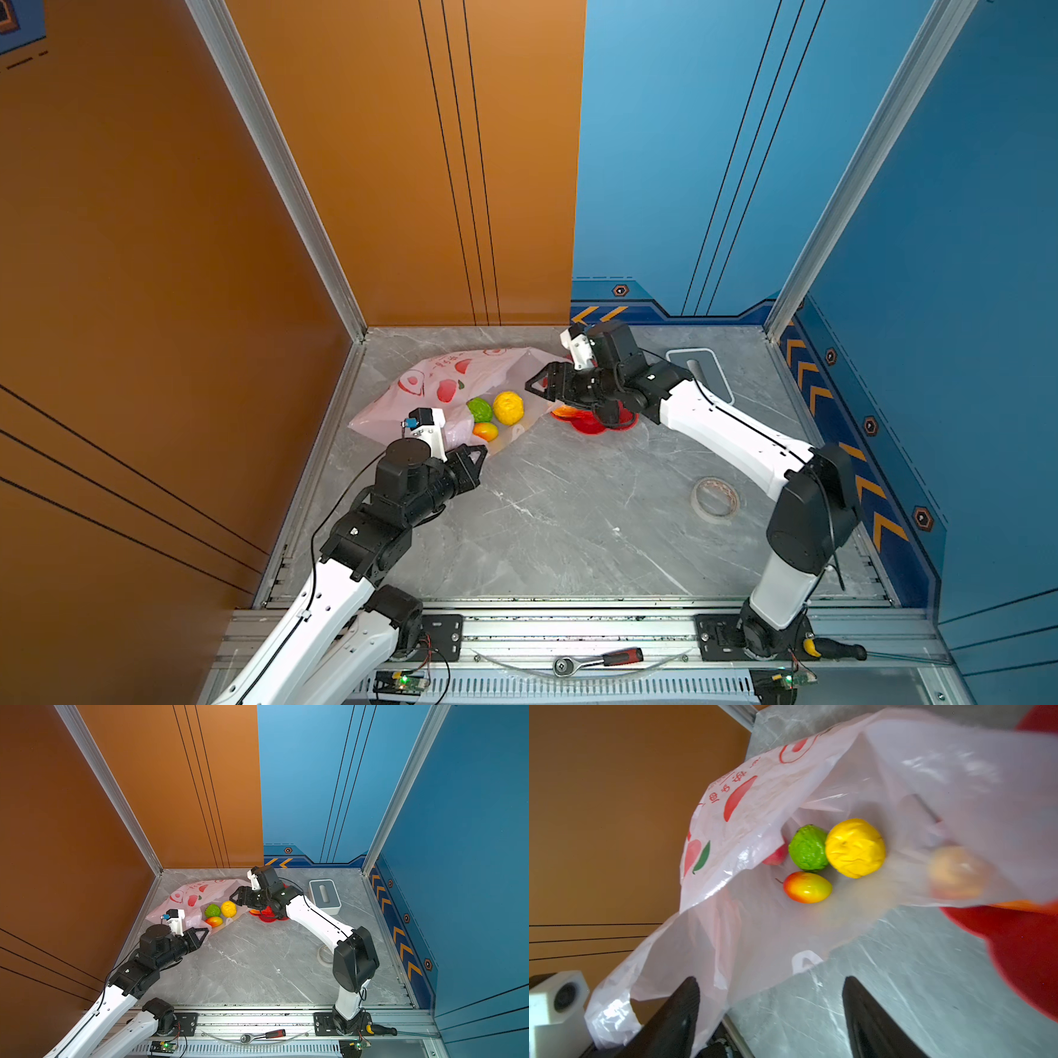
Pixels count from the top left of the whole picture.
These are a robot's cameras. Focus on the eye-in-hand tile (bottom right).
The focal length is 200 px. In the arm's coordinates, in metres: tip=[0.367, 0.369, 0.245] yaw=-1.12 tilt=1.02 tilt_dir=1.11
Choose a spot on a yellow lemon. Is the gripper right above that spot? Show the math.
Yellow lemon: at (855, 848)
Spot straight below the gripper: (901, 950)
Gap right in the picture ≈ -0.019 m
Gap up in the picture ≈ 0.116 m
Picture right, in the arm's axes = (cos(yaw), sin(yaw)) = (cos(-1.12), sin(-1.12)) = (0.436, -0.900)
Picture up, in the arm's axes = (-sin(yaw), cos(yaw)) = (0.900, 0.436)
Move = gap right × picture right + gap up × picture up = -0.019 × (0.436, -0.900) + 0.116 × (0.900, 0.436) = (0.096, 0.068) m
New position = tip + move = (0.367, 0.369) + (0.096, 0.068) = (0.463, 0.437) m
Length of the move = √(0.096² + 0.068²) = 0.118 m
Lined up (within 0.02 m)? 0.118 ≥ 0.02, so no
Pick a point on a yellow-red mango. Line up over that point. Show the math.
Yellow-red mango: at (807, 887)
Spot straight below the gripper: (901, 950)
Gap right in the picture ≈ -0.099 m
Gap up in the picture ≈ 0.081 m
Picture right, in the arm's axes = (cos(yaw), sin(yaw)) = (cos(-1.12), sin(-1.12)) = (0.436, -0.900)
Picture up, in the arm's axes = (-sin(yaw), cos(yaw)) = (0.900, 0.436)
Move = gap right × picture right + gap up × picture up = -0.099 × (0.436, -0.900) + 0.081 × (0.900, 0.436) = (0.030, 0.124) m
New position = tip + move = (0.367, 0.369) + (0.030, 0.124) = (0.397, 0.493) m
Length of the move = √(0.030² + 0.124²) = 0.128 m
Lined up to begin with (within 0.02 m)? 0.128 ≥ 0.02, so no
